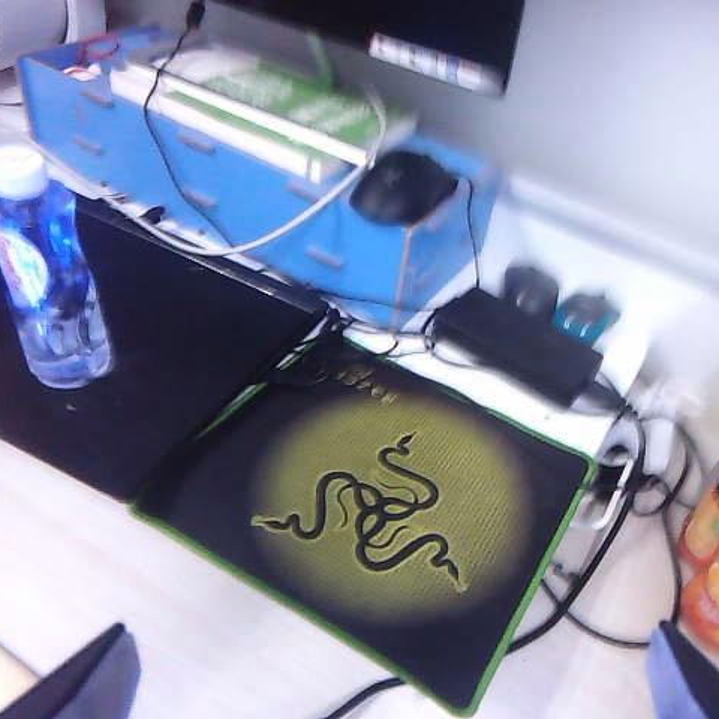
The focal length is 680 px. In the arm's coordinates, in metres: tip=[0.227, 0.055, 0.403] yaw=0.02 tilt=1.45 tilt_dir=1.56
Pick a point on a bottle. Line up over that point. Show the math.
Bottle: pixel (44, 270)
Spot straight below the gripper: below the picture
Gap right in the picture: about -0.231 m
Gap up in the picture: about 0.328 m
Picture right, in the arm's axes = (cos(yaw), sin(yaw)) = (cos(0.02), sin(0.02)) = (1.000, 0.020)
Picture up, in the arm's axes = (-sin(yaw), cos(yaw)) = (-0.020, 1.000)
Move = gap right * picture right + gap up * picture up = -0.231 * (1.000, 0.020) + 0.328 * (-0.020, 1.000) = (-0.238, 0.323) m
Target = tip + move = (0.227, 0.055) + (-0.238, 0.323) = (-0.011, 0.378) m
Length of the move = sqrt((-0.238)^2 + 0.323^2) = 0.401 m
Lined up already (within 0.02 m)? 0.401 >= 0.02, so no
